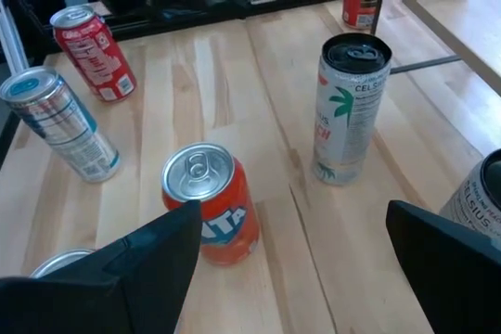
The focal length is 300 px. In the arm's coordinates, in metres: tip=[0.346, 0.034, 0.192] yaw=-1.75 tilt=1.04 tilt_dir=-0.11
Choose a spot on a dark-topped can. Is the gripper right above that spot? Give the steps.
Dark-topped can: at (354, 61)
Going straight down, the gripper lands at: (311, 326)
Error right in the picture: about 0.047 m
Error up in the picture: about 0.155 m
Picture right, in the arm's axes = (cos(yaw), sin(yaw)) = (cos(-1.75), sin(-1.75)) = (-0.178, -0.984)
Picture up, in the arm's axes = (-sin(yaw), cos(yaw)) = (0.984, -0.178)
Move = error right * picture right + error up * picture up = 0.047 * (-0.178, -0.984) + 0.155 * (0.984, -0.178) = (0.144, -0.074) m
Goal = tip + move = (0.346, 0.034) + (0.144, -0.074) = (0.490, -0.040) m
Distance to move = sqrt(0.144^2 + (-0.074)^2) = 0.162 m
Lined up (within 0.02 m)? 0.162 >= 0.02, so no
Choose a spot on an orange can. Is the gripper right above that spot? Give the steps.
Orange can: at (204, 177)
Going straight down, the gripper lands at: (311, 326)
Error right in the picture: about -0.069 m
Error up in the picture: about 0.075 m
Picture right, in the arm's axes = (cos(yaw), sin(yaw)) = (cos(-1.75), sin(-1.75)) = (-0.178, -0.984)
Picture up, in the arm's axes = (-sin(yaw), cos(yaw)) = (0.984, -0.178)
Move = error right * picture right + error up * picture up = -0.069 * (-0.178, -0.984) + 0.075 * (0.984, -0.178) = (0.086, 0.055) m
Goal = tip + move = (0.346, 0.034) + (0.086, 0.055) = (0.432, 0.089) m
Distance to move = sqrt(0.086^2 + 0.055^2) = 0.102 m
Lined up (within 0.02 m)? 0.102 >= 0.02, so no
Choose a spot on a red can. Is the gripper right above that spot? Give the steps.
Red can: at (86, 42)
Going straight down, the gripper lands at: (311, 326)
Error right in the picture: about -0.262 m
Error up in the picture: about 0.306 m
Picture right, in the arm's axes = (cos(yaw), sin(yaw)) = (cos(-1.75), sin(-1.75)) = (-0.178, -0.984)
Picture up, in the arm's axes = (-sin(yaw), cos(yaw)) = (0.984, -0.178)
Move = error right * picture right + error up * picture up = -0.262 * (-0.178, -0.984) + 0.306 * (0.984, -0.178) = (0.348, 0.203) m
Goal = tip + move = (0.346, 0.034) + (0.348, 0.203) = (0.694, 0.237) m
Distance to move = sqrt(0.348^2 + 0.203^2) = 0.403 m
Lined up (within 0.02 m)? 0.403 >= 0.02, so no
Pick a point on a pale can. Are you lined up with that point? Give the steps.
Pale can: at (37, 94)
Going straight down, the gripper lands at: (311, 326)
Error right in the picture: about -0.237 m
Error up in the picture: about 0.168 m
Picture right, in the arm's axes = (cos(yaw), sin(yaw)) = (cos(-1.75), sin(-1.75)) = (-0.178, -0.984)
Picture up, in the arm's axes = (-sin(yaw), cos(yaw)) = (0.984, -0.178)
Move = error right * picture right + error up * picture up = -0.237 * (-0.178, -0.984) + 0.168 * (0.984, -0.178) = (0.207, 0.203) m
Goal = tip + move = (0.346, 0.034) + (0.207, 0.203) = (0.553, 0.237) m
Distance to move = sqrt(0.207^2 + 0.203^2) = 0.290 m
Lined up (within 0.02 m)? 0.290 >= 0.02, so no
